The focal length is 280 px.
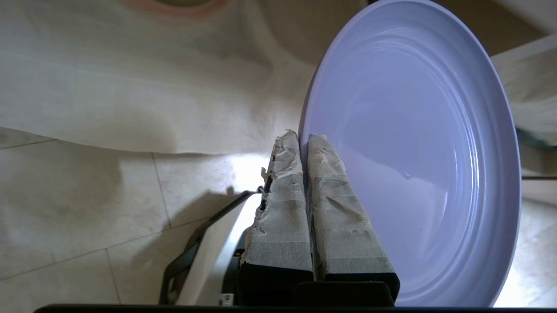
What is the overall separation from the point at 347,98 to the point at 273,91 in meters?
0.404

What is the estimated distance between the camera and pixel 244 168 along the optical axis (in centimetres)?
95.7

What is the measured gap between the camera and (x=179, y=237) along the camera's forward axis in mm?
877

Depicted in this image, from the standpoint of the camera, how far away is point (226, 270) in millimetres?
677

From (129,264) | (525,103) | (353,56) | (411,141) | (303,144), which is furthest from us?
(129,264)

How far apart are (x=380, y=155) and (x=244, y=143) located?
0.489 metres

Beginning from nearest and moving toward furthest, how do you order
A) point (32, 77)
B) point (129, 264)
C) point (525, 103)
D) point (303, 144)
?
point (303, 144) < point (32, 77) < point (525, 103) < point (129, 264)

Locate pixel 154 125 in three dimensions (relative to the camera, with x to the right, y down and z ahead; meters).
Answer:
(-0.253, -0.066, 0.557)

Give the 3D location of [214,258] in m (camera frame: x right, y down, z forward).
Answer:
(-0.160, 0.236, 0.664)

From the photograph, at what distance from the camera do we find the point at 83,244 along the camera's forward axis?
2.500ft

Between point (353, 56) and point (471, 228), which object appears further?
point (471, 228)

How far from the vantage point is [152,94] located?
1.690ft

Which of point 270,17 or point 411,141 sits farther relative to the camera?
point 270,17

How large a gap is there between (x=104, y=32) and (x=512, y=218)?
0.546 m

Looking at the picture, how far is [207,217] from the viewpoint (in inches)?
36.01

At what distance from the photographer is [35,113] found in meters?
0.455

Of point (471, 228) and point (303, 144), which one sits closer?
point (303, 144)

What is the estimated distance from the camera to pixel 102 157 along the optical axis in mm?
792

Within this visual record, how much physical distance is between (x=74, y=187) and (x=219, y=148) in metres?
0.458

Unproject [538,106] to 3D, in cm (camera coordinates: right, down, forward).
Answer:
(58.6, -11.9, 64.0)

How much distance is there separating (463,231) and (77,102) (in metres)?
0.575

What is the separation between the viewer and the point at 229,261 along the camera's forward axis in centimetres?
68.0

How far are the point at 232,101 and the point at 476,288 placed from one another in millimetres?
482
